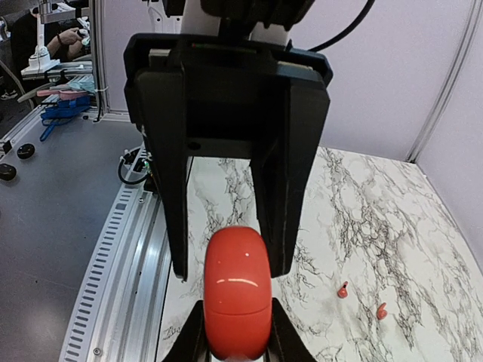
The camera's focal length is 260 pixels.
Q: What tool-frame translation puts the tip on the red charging case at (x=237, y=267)?
A: Left 0.001 m, up 0.034 m and back 0.008 m.
